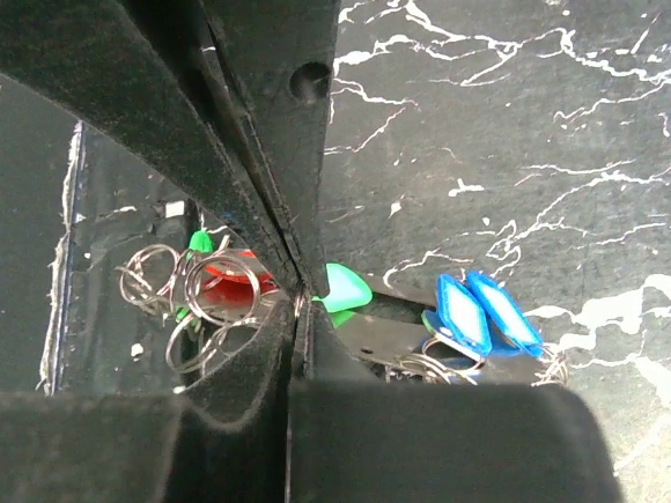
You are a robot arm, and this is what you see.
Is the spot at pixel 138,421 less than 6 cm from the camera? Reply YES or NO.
YES

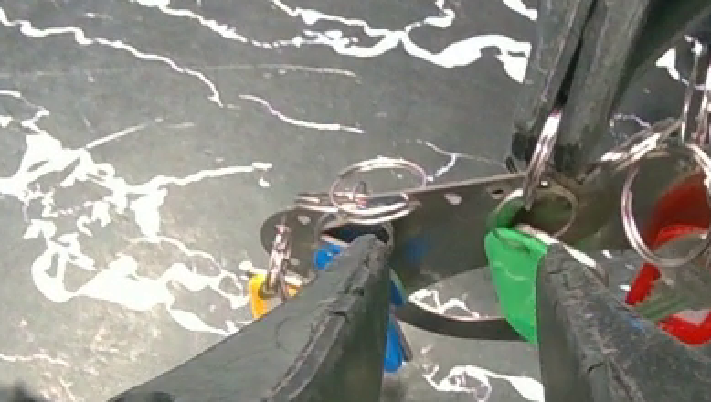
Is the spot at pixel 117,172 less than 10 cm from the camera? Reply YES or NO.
NO

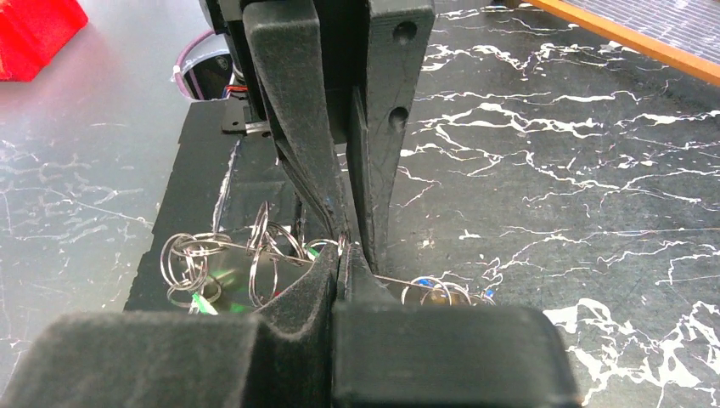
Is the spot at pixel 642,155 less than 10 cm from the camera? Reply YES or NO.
NO

